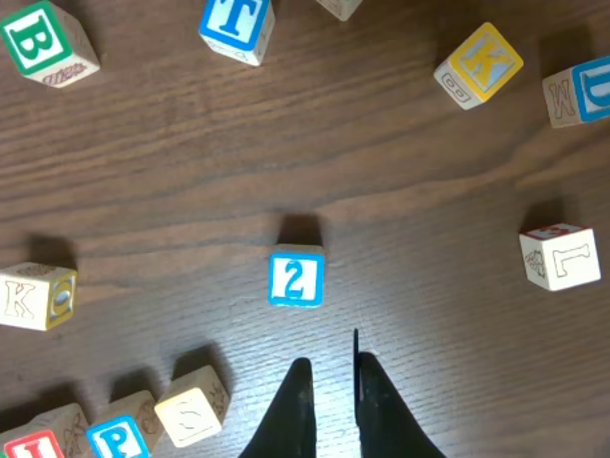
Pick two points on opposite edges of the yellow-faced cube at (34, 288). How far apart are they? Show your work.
True size ≈ 3.7 cm
Edge pixels: (29, 327), (38, 264)
Apparent size = √((38 - 29)² + (327 - 264)²) = 64 px
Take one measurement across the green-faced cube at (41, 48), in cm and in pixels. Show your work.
True size ≈ 3.9 cm
Edge pixels: (15, 62), (81, 29)
Apparent size = √((81 - 15)² + (62 - 29)²) = 74 px
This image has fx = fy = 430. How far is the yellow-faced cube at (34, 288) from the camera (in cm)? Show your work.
Depth = focal length × true size / apparent size = 430 × 3.7 / 64 = 24.9 cm
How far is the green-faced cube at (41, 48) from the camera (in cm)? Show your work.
Depth = focal length × true size / apparent size = 430 × 3.9 / 74 = 22.7 cm
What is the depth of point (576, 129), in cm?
26.0
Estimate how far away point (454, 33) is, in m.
0.251
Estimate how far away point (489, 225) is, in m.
0.267
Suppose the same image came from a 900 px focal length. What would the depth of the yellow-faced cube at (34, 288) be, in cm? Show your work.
Depth = focal length × true size / apparent size = 900 × 3.7 / 64 = 52.0 cm
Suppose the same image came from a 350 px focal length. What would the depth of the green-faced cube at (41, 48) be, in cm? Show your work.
Depth = focal length × true size / apparent size = 350 × 3.9 / 74 = 18.4 cm
